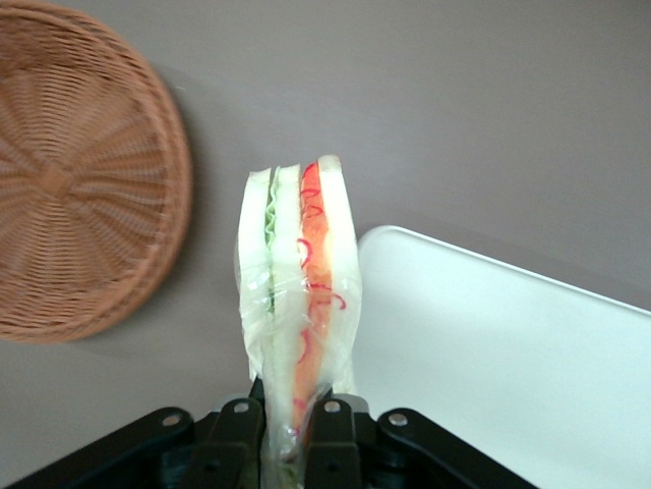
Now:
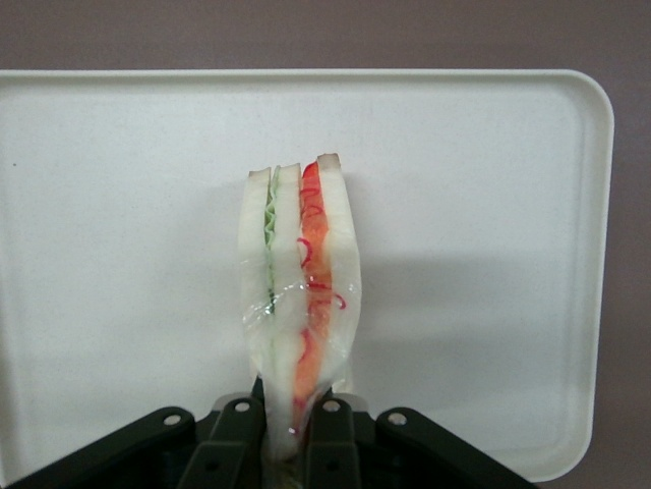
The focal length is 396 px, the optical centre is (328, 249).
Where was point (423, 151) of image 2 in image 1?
[611, 345]
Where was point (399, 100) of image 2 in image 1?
[608, 311]
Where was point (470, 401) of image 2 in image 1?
out of view
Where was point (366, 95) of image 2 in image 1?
[590, 302]
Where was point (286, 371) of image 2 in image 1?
moved
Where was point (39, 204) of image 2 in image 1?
[383, 295]
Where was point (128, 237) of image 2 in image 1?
[422, 331]
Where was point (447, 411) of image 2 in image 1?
out of view
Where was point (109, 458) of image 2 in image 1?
on the gripper
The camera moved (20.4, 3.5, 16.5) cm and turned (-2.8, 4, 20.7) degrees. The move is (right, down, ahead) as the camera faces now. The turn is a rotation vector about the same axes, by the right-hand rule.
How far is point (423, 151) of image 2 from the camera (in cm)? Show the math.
Same point in image 1: (611, 345)
Lens distortion: small
Without the rotation = (611, 345) rotated by (2.8, -4, -20.7) degrees = (582, 226)
Disparity in x = 582 - 423 = 159 px
Pixels from centre = 582 - 328 = 254 px
Depth = (focal length * move right - pixels from centre * move ahead) / disparity = (396 * 20.4 - 254 * 16.5) / 159 = (8078.4 - 4191) / 159 = 3887.4 / 159 = 24.4 cm
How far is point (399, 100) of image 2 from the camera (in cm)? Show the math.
Same point in image 1: (608, 311)
Lens distortion: small
Without the rotation = (608, 311) rotated by (2.8, -4, -20.7) degrees = (569, 196)
Disparity in x = 569 - 399 = 170 px
Pixels from centre = 569 - 328 = 241 px
Depth = (focal length * move right - pixels from centre * move ahead) / disparity = (396 * 20.4 - 241 * 16.5) / 170 = (8078.4 - 3976.5) / 170 = 4101.9 / 170 = 24.1 cm
